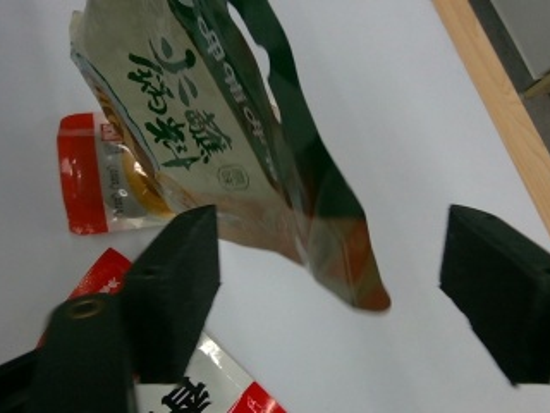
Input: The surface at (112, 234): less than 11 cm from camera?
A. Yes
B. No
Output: B
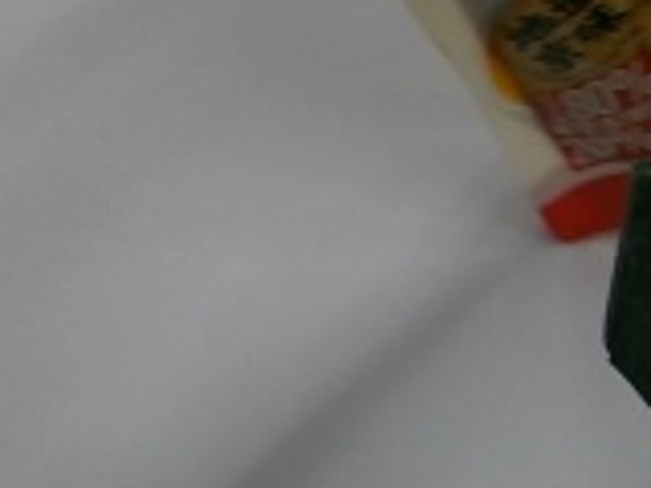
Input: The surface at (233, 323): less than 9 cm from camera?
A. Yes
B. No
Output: B
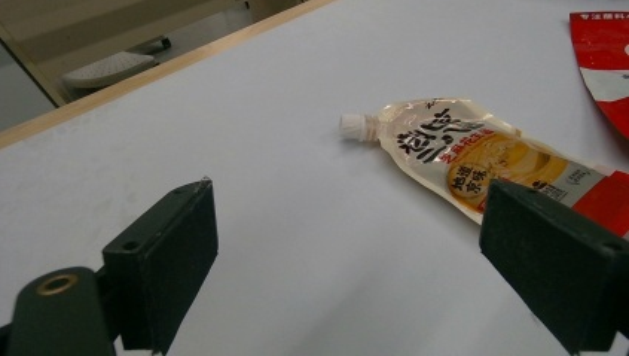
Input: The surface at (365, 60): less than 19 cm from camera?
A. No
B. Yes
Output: A
